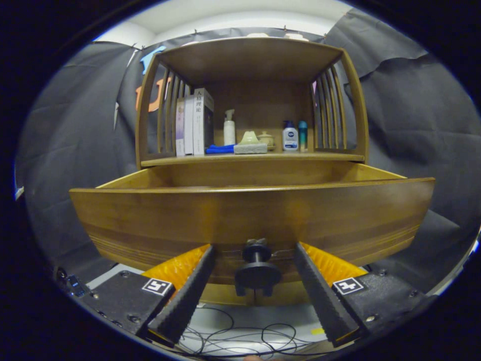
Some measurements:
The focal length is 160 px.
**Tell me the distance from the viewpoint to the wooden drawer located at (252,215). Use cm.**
12.7

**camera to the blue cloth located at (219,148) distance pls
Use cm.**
51.7

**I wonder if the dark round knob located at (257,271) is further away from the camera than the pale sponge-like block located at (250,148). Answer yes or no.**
no

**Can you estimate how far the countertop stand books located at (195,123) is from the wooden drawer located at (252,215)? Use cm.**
47.1

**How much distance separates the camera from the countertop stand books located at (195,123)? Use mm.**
492

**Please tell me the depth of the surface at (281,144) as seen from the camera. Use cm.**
63.6

